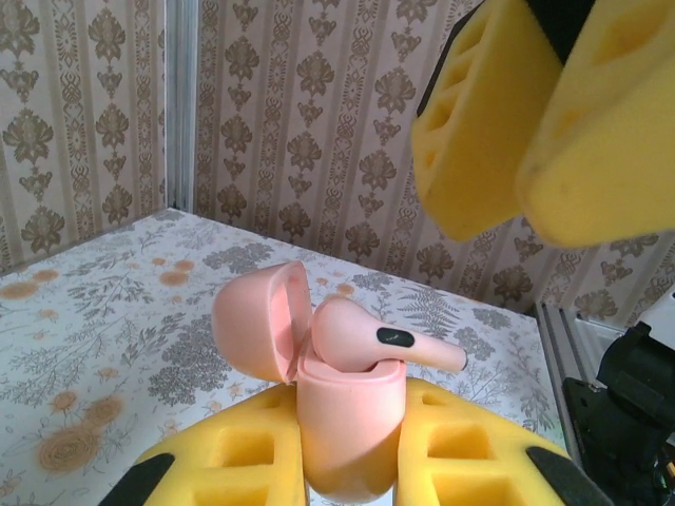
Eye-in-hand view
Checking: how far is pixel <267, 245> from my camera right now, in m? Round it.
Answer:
It's roughly 0.74 meters from the lens.
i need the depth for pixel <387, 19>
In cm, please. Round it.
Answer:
The depth is 64 centimeters.
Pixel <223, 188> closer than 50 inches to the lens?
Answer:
Yep
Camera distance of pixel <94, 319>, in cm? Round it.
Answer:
Roughly 48 centimeters from the viewpoint.
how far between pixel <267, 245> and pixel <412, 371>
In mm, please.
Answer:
About 361 millimeters, straight-line.
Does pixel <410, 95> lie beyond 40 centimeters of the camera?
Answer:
Yep
